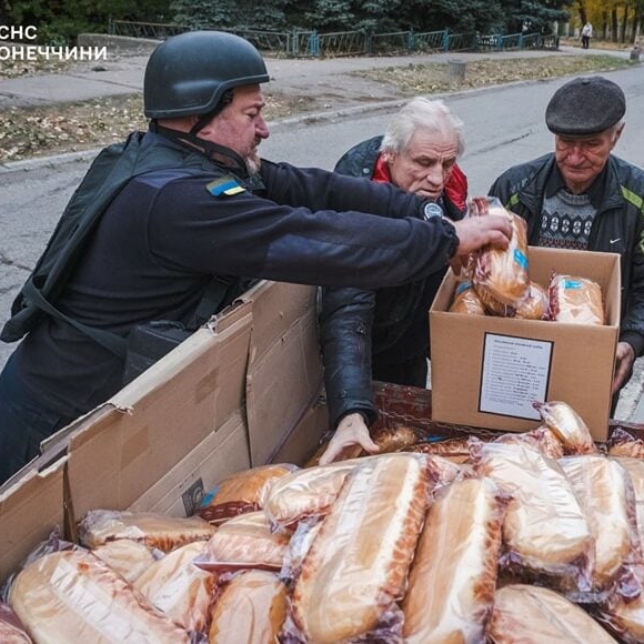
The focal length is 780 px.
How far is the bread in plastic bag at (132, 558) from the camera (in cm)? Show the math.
Opposite edges: (96, 546), (136, 580)
Physical span ≈ 11.3 cm
Span in the image = √((136 - 96)² + (580 - 546)²) = 52 px
Depth = focal length × physical span / span in the image = 780 × 11.3 / 52 = 169.5 cm
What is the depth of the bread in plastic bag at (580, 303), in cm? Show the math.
Opposite edges: (548, 300), (603, 300)
Physical span ≈ 17.3 cm
Span in the image = 603 - 548 = 55 px
Depth = focal length × physical span / span in the image = 780 × 17.3 / 55 = 245.3 cm
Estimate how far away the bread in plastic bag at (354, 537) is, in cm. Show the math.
Opposite edges: (389, 453), (331, 643)
Physical span ≈ 37.2 cm
Span in the image = √((389 - 331)² + (643 - 453)²) = 199 px
Depth = focal length × physical span / span in the image = 780 × 37.2 / 199 = 145.8 cm
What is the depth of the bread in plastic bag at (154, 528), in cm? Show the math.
Opposite edges: (77, 527), (212, 534)
Physical span ≈ 30.7 cm
Span in the image = √((212 - 77)² + (534 - 527)²) = 135 px
Depth = focal length × physical span / span in the image = 780 × 30.7 / 135 = 177.4 cm
